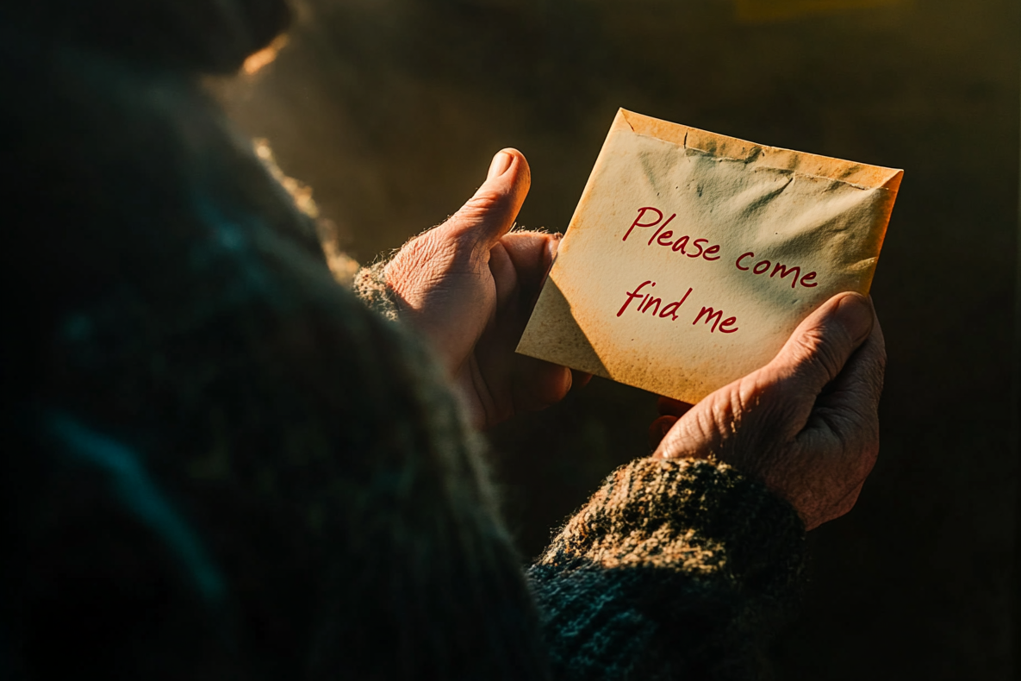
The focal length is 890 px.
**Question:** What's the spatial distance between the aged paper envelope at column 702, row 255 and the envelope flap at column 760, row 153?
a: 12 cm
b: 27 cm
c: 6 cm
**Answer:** c

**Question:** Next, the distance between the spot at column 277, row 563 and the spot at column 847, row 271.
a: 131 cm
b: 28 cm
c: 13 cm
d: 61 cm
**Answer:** b

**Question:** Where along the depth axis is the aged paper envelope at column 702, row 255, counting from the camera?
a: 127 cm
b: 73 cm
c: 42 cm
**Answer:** c

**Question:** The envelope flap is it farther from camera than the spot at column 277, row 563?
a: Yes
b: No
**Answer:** a

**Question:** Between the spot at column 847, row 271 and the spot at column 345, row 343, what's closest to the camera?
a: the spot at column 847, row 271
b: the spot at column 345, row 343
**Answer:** b

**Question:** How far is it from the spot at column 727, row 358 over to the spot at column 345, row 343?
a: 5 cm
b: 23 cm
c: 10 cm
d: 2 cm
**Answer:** b

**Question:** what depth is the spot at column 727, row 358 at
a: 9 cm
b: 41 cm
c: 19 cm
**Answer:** b

